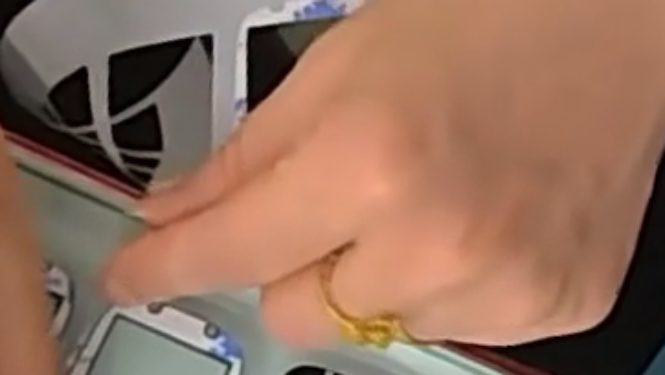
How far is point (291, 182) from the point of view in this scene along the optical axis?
248mm

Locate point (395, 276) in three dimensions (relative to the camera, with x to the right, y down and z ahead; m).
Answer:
(0.012, 0.017, 0.249)

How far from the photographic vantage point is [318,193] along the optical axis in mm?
242

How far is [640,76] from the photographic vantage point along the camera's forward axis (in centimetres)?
26.5

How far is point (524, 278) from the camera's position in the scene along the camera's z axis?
0.25 m

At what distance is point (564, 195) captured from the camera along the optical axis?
0.837 ft

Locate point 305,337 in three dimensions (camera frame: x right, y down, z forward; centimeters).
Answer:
(-0.6, 3.2, 27.7)

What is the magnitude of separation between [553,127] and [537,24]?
22mm

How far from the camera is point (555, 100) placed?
0.25 m

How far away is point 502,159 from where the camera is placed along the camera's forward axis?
0.808 ft

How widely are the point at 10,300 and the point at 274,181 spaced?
0.190ft

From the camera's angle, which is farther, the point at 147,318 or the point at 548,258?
the point at 147,318

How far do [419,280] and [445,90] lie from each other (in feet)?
0.12

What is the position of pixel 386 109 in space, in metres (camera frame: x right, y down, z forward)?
(0.010, -0.014, 0.239)

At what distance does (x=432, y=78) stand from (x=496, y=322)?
0.05 meters

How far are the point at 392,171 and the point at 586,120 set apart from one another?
47mm

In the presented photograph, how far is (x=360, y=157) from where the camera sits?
9.34 inches

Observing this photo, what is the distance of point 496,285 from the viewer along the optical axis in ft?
0.81
